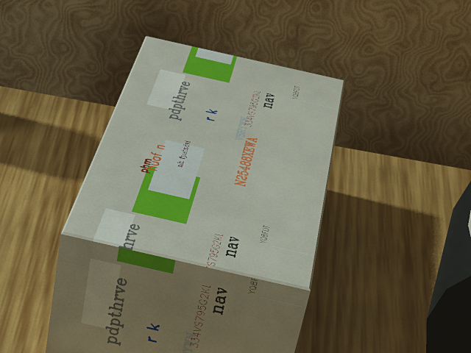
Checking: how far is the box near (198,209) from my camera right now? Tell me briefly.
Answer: Its depth is about 57.8 centimeters.
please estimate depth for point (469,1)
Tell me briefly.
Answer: The camera is 78.1 centimeters from point (469,1).
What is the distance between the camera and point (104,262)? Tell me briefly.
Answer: Roughly 55.5 centimeters.
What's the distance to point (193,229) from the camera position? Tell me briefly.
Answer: Approximately 56.6 centimeters.
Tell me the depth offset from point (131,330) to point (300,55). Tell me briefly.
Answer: The gap is 23.5 centimeters.
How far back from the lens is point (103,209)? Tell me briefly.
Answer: Its depth is about 56.6 centimeters.
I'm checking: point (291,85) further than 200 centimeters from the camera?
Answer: nope
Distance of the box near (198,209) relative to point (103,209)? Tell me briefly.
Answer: Close to 3.9 centimeters.
